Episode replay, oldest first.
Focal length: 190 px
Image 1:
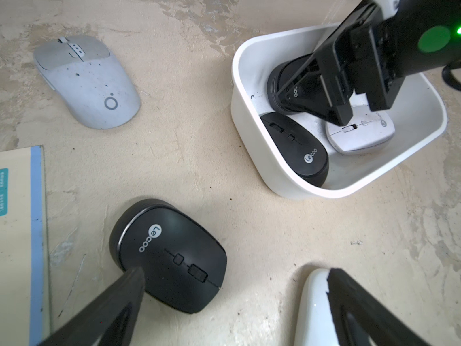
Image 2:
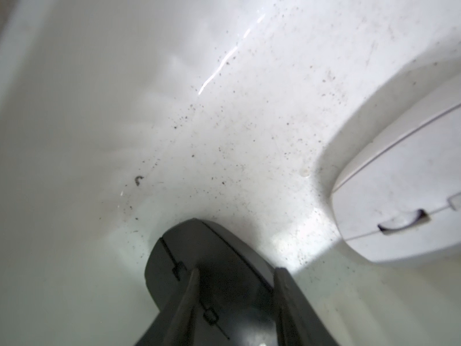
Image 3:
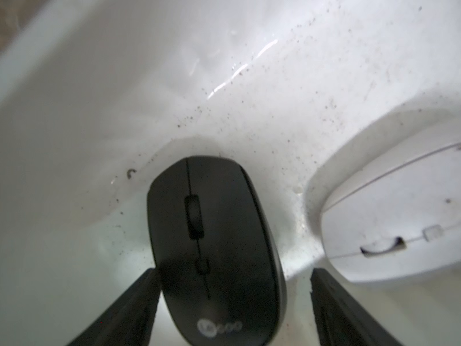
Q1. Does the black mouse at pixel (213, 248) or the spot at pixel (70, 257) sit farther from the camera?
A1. the spot at pixel (70, 257)

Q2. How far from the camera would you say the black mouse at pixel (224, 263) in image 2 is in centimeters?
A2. 9.6 cm

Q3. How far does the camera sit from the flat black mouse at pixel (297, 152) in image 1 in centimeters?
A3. 19.2 cm

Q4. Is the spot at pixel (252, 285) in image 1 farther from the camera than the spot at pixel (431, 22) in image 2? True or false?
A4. true

